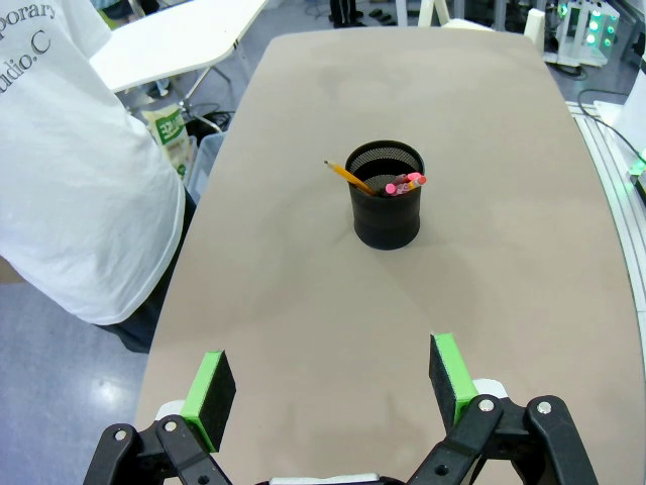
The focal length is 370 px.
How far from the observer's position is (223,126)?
204.3 centimetres

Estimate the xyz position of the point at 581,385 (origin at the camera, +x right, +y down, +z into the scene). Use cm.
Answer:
(27.6, 14.5, 30.8)

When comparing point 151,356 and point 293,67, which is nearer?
point 151,356

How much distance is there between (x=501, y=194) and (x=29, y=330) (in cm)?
243.9

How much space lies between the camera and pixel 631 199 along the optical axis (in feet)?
1.781

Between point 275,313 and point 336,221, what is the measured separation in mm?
141

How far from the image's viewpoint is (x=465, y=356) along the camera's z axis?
354 millimetres

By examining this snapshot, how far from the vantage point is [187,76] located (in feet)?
8.524

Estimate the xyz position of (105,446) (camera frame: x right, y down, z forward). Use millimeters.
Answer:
(-62, 55, 80)

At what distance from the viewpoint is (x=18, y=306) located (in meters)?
1.778

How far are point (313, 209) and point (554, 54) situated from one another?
2435 mm

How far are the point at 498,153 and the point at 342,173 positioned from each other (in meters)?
0.271

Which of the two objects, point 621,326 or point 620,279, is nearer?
point 621,326

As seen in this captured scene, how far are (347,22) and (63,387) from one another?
303.9 cm

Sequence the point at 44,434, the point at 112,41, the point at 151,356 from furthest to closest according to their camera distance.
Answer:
1. the point at 44,434
2. the point at 112,41
3. the point at 151,356

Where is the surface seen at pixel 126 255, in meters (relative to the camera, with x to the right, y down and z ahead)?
(-0.302, 0.006, 0.499)

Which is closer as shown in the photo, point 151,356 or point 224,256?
point 151,356

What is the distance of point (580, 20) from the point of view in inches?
62.40

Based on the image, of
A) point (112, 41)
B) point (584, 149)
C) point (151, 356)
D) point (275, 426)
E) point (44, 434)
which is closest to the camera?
point (275, 426)

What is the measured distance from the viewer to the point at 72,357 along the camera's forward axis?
1532 mm

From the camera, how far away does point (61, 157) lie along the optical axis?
37.4 centimetres

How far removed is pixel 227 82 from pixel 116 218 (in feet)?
7.469

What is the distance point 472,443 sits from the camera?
0.078 meters
